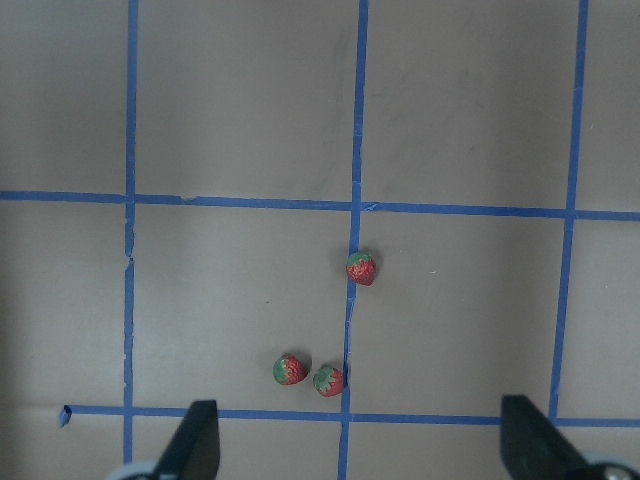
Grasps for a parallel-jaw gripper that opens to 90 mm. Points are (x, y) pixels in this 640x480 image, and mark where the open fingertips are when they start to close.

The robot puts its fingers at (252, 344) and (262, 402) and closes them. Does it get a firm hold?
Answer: No

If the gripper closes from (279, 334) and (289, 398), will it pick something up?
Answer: Yes

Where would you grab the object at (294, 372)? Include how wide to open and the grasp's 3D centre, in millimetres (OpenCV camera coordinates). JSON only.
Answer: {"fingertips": [[263, 374], [315, 359]], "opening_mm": 59, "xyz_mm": [-35, 137, 507]}

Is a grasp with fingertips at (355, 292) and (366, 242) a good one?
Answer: Yes

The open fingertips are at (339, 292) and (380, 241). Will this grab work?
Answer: Yes

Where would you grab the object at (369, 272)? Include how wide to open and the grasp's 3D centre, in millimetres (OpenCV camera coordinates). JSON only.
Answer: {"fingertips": [[340, 282], [379, 252]], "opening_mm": 52, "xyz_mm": [42, 28, 500]}

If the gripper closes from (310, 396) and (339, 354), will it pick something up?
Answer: Yes

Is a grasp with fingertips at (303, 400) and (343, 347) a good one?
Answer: Yes

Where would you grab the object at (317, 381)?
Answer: [[308, 383], [348, 379]]

